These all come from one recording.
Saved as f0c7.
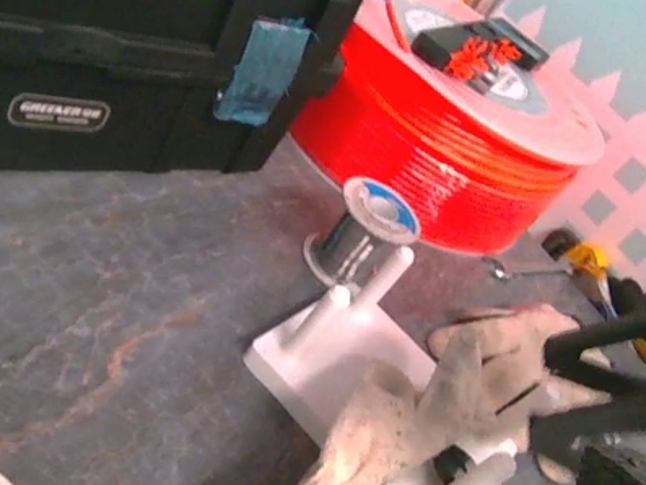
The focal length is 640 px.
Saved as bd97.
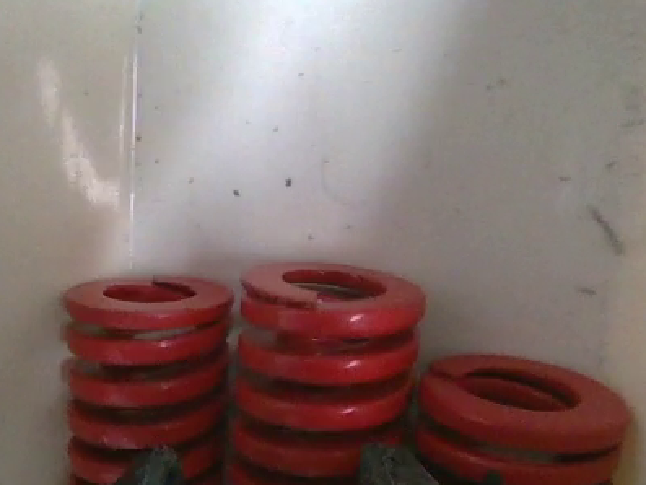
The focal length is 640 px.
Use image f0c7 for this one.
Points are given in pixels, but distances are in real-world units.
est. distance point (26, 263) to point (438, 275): 34.6 centimeters
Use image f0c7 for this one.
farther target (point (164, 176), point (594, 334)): point (164, 176)
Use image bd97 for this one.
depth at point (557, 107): 11.1 centimeters
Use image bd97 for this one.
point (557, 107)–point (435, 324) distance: 4.3 centimeters
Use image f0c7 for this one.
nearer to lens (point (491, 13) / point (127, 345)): point (127, 345)
